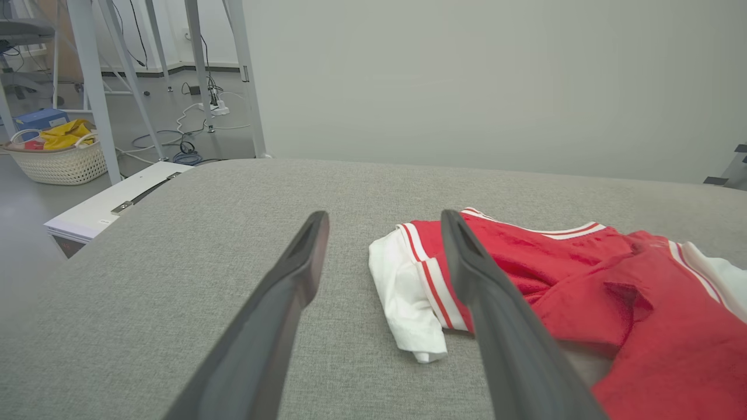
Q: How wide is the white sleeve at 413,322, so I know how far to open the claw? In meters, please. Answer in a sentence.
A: The breadth of the white sleeve at 413,322 is about 0.033 m.
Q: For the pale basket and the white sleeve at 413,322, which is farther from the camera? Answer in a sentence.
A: Of the pair the pale basket and the white sleeve at 413,322, the one farther out is the pale basket.
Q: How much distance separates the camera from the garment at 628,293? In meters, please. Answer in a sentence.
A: From the look of it, the garment at 628,293 is 0.201 m from the camera.
